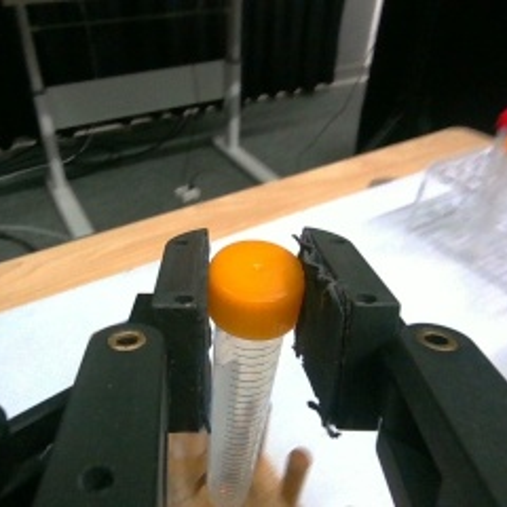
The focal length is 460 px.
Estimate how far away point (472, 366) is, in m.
0.064
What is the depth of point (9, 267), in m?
0.451
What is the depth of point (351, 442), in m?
0.281
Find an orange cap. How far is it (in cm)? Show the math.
Pixel: (256, 277)
Edge pixels: (256, 241), (256, 339)
Apparent size = 339 − 241 = 98 px
Actual size ≈ 2.1 cm
Depth = focal length × actual size / apparent size = 460 × 2.1 / 98 = 9.9 cm
